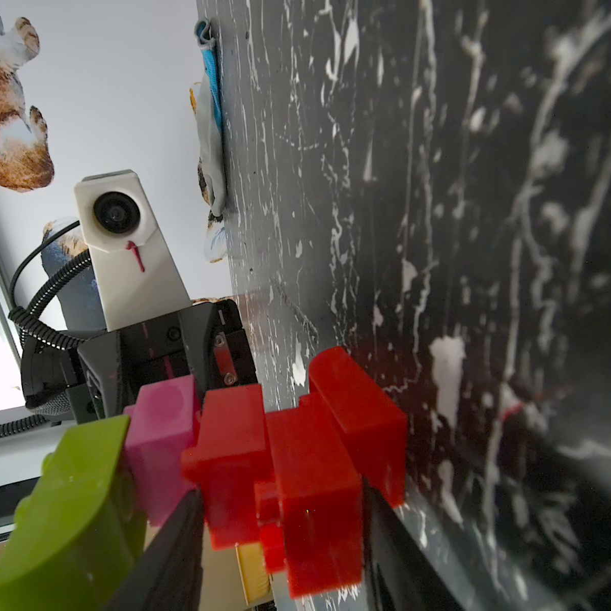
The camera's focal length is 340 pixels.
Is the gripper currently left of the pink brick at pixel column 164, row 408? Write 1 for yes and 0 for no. 0
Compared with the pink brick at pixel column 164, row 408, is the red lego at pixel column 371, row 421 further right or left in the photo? right
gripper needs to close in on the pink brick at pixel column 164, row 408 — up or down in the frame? up
